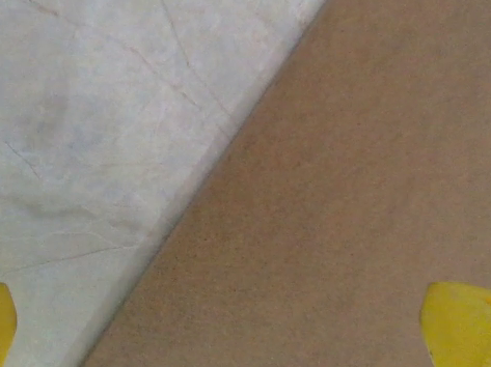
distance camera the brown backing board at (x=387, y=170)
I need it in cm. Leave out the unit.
14.2

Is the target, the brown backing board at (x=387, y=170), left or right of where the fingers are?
right

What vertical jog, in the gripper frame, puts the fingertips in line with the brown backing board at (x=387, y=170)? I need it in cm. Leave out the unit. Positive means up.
0.4

